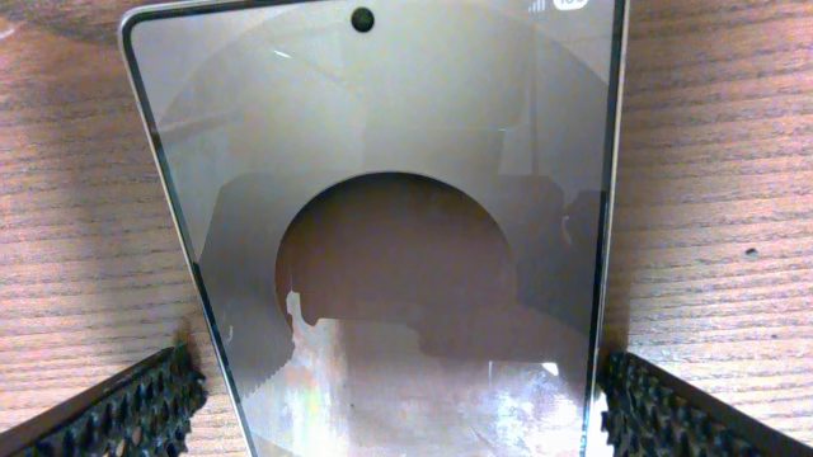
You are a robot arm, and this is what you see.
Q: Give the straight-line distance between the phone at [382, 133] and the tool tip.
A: 5.6 centimetres.
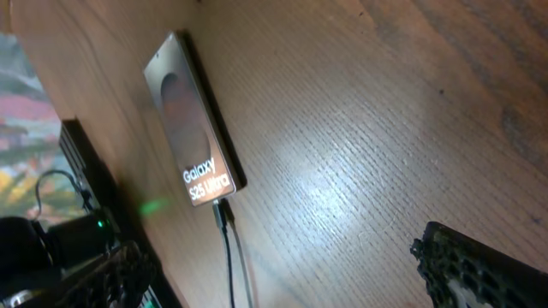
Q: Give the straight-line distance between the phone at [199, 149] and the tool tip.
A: 18.8 centimetres.
